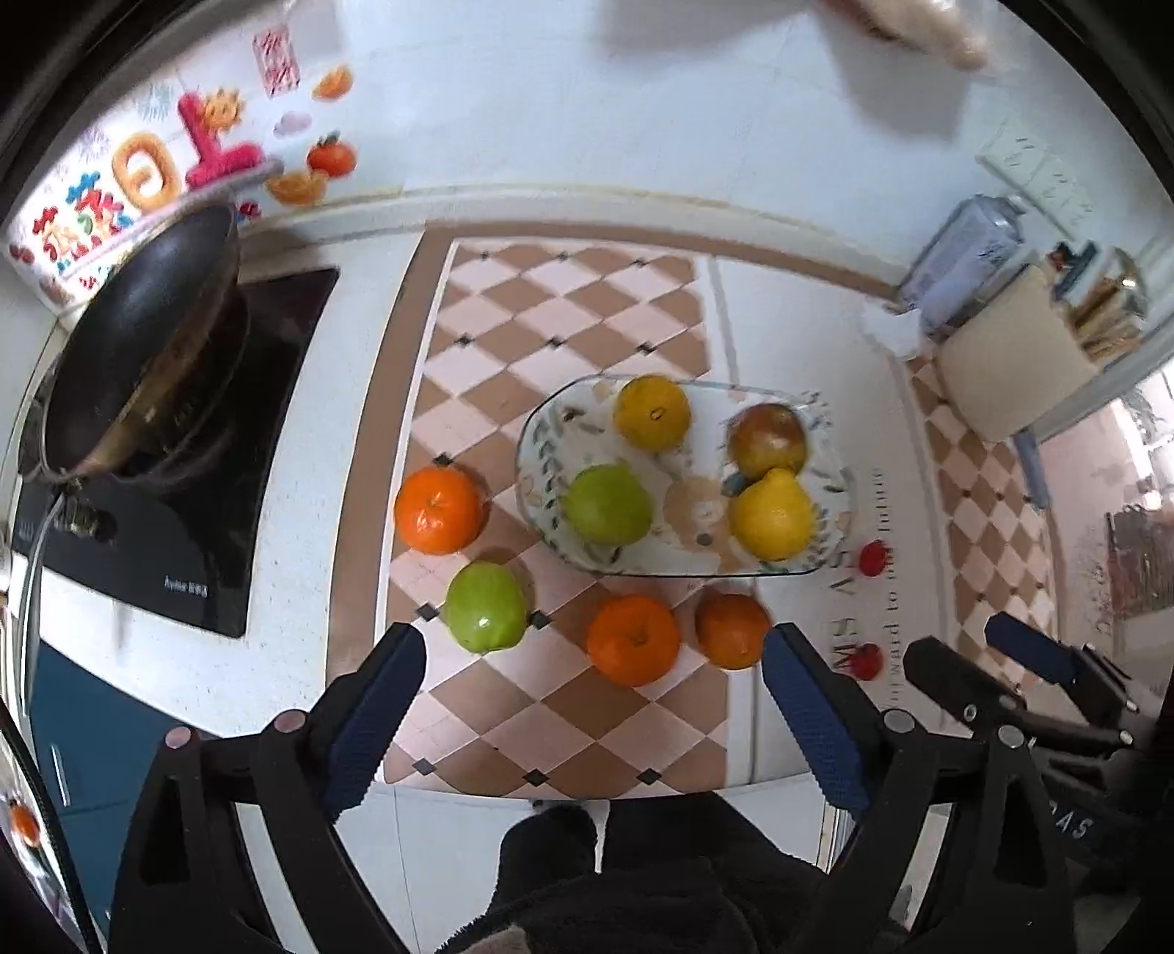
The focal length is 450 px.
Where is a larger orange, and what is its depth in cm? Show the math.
Position in the image: (633, 637)
Opposite edges: (589, 625), (677, 654)
Size in the image = sqrt((677 - 589)^2 + (654 - 625)^2) = 93 px
True size: about 6.0 cm
Depth = focal length * true size / size in the image = 450 * 6.0 / 93 = 29.0 cm
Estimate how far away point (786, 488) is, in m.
0.289
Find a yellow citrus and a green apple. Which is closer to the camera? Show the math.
Yellow citrus: at (654, 415), depth: about 30.3 cm
Green apple: at (483, 610), depth: about 26.8 cm
Comparison: 26.8 < 30.3
Answer: green apple
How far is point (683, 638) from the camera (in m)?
0.321
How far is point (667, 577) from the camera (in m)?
0.308
